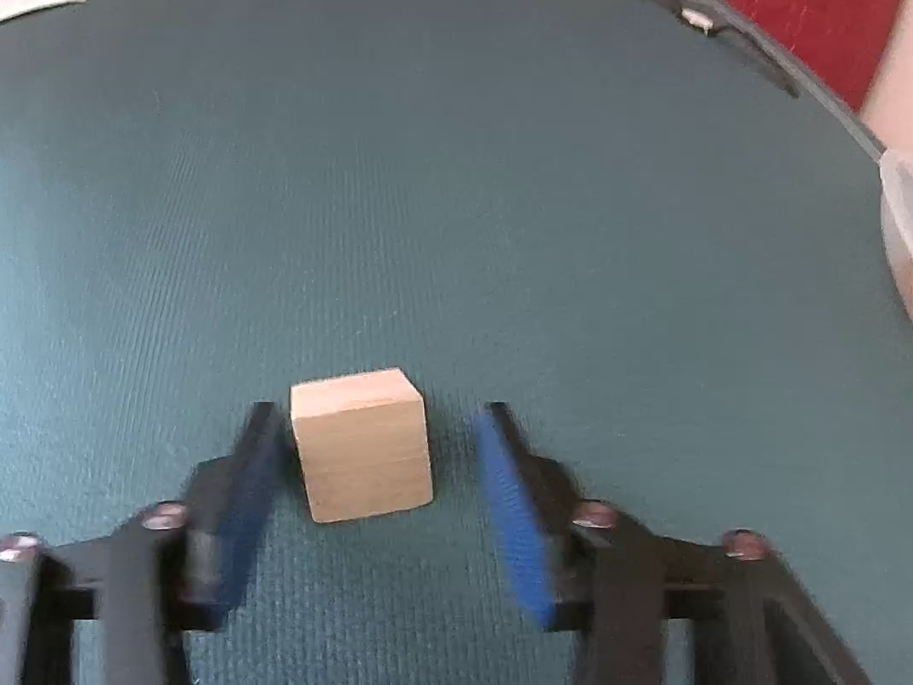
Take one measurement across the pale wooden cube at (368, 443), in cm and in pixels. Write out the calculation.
Real size ≈ 2.8 cm
Edges: (299, 455), (425, 435)
Size in pixels = sqrt((425 - 299)^2 + (455 - 435)^2) = 128 px
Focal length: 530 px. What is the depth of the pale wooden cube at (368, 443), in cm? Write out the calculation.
Depth = focal length * real size / size in pixels = 530 * 2.8 / 128 = 11.6 cm
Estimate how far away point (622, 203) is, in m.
0.19
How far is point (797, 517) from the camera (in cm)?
11.1
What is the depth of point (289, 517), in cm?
11.7
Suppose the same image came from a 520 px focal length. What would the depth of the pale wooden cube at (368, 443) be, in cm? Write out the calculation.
Depth = focal length * real size / size in pixels = 520 * 2.8 / 128 = 11.4 cm
